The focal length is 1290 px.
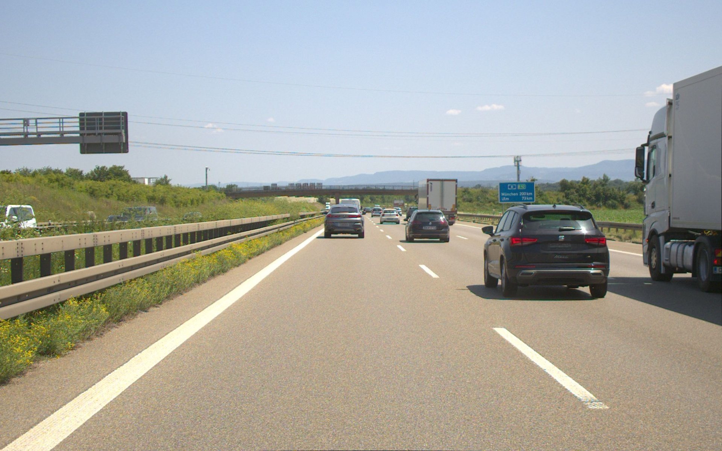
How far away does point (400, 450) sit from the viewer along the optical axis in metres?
8.40

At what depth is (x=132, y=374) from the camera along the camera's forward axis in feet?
39.1

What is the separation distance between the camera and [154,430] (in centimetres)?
897

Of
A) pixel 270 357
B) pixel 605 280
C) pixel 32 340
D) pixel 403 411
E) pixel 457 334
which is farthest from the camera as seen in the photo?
pixel 605 280

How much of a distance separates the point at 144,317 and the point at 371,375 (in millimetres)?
6327

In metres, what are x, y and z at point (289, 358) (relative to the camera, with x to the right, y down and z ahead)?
(-0.72, 1.42, 13.38)

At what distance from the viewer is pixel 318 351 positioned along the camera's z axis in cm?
1398

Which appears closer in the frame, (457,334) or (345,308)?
(457,334)

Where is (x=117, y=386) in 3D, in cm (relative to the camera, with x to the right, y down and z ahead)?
(-208, 142, 1114)

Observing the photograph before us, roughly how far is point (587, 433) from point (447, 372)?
3.39 metres

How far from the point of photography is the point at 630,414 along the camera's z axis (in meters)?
9.88

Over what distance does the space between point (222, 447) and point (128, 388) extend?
116 inches

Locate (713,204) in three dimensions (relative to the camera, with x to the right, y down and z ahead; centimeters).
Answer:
(650, -30, 2361)

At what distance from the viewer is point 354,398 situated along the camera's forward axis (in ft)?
34.7

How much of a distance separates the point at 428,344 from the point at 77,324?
13.1ft

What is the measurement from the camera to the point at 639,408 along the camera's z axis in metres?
10.1

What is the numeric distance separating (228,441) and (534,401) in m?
2.97

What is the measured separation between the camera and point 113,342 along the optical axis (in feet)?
48.4

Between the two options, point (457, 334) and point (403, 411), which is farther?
point (457, 334)

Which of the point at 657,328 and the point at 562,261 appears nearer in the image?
the point at 657,328

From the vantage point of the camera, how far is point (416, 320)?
1799 cm

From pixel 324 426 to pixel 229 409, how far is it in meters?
1.06

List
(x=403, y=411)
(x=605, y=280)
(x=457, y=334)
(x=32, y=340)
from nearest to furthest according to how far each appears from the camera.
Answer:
(x=403, y=411) → (x=32, y=340) → (x=457, y=334) → (x=605, y=280)
